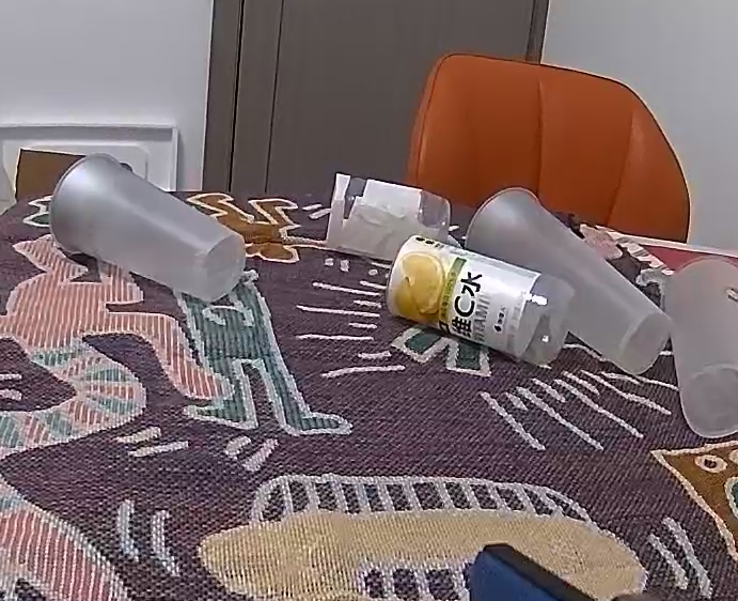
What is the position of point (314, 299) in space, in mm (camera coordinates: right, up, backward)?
(-41, 0, -606)

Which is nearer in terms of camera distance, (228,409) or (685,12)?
(228,409)

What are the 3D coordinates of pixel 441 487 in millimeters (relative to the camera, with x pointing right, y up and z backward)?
(40, -98, -417)

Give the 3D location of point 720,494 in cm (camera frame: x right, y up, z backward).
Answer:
(22.0, -11.2, -44.4)

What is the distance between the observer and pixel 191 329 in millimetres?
528

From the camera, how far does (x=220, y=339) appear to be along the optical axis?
1.709 ft

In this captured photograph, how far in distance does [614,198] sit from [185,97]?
3.744 feet

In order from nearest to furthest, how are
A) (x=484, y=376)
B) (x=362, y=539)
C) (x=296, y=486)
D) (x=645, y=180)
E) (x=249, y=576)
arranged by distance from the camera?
1. (x=249, y=576)
2. (x=362, y=539)
3. (x=296, y=486)
4. (x=484, y=376)
5. (x=645, y=180)

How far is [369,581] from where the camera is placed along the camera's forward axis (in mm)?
342

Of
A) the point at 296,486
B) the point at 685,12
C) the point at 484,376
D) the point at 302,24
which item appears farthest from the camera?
the point at 302,24

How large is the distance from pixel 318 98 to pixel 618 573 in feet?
5.748

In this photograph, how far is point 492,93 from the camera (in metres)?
1.122

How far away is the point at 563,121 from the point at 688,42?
55.0 cm

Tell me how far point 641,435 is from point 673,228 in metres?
0.741

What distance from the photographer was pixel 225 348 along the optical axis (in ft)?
1.678

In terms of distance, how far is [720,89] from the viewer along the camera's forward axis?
1.407m

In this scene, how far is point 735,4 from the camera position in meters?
1.334

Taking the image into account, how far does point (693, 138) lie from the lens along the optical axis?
58.95 inches

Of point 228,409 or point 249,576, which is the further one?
point 228,409

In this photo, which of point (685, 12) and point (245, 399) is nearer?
point (245, 399)

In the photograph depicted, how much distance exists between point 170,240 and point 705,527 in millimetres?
406

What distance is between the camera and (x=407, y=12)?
1950mm

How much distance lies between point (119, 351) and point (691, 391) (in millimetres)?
374
